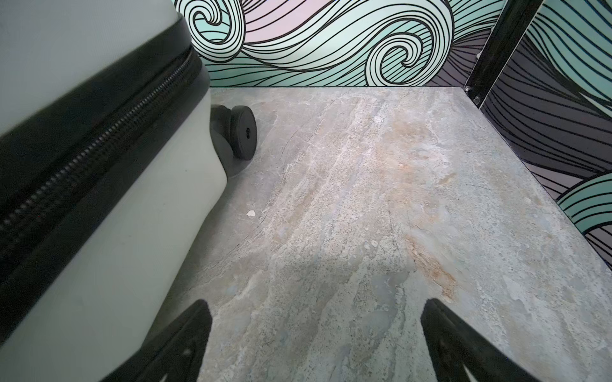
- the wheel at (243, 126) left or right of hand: Left.
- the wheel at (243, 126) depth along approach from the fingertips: 18 cm.
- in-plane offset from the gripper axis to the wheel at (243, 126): 8 cm to the left; 4 cm up.
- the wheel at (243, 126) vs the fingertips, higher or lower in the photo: Higher.
